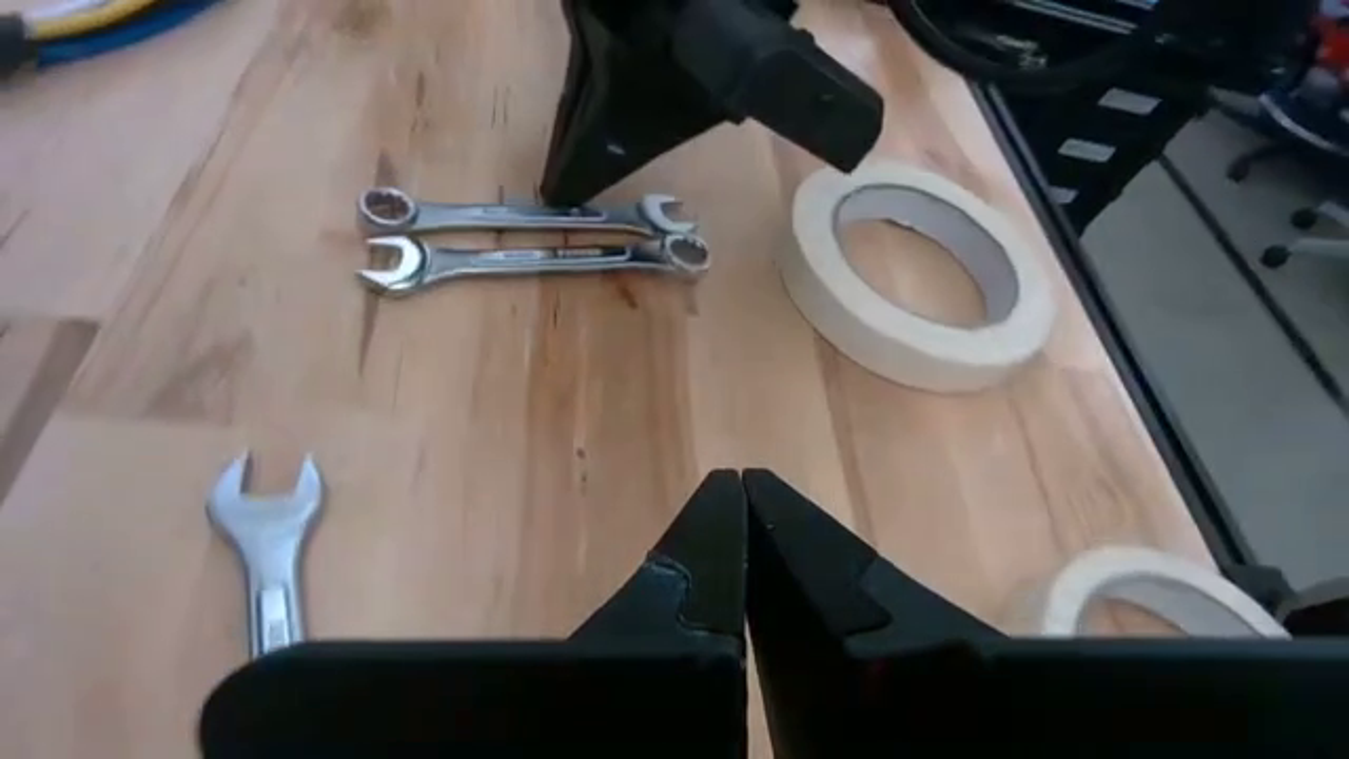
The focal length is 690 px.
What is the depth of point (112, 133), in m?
0.231
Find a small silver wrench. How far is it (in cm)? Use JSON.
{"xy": [395, 213], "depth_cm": 23.9}
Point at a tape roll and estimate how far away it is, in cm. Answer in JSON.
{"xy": [934, 357], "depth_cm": 24.0}
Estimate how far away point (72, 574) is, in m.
0.154
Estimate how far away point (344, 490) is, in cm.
18.0
